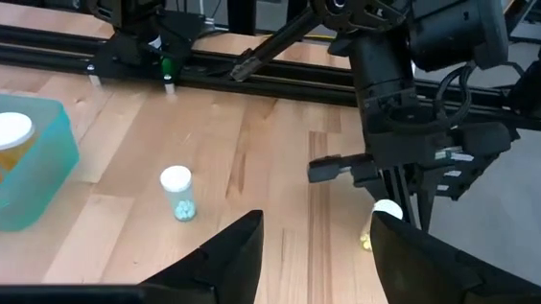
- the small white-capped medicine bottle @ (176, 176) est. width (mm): 24
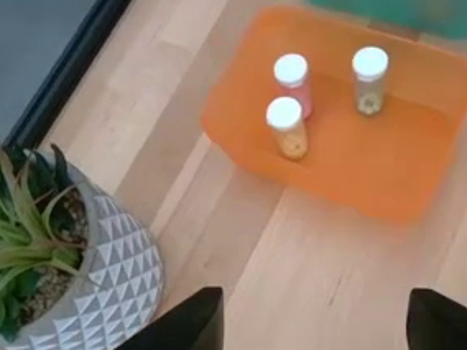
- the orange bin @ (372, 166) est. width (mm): 134
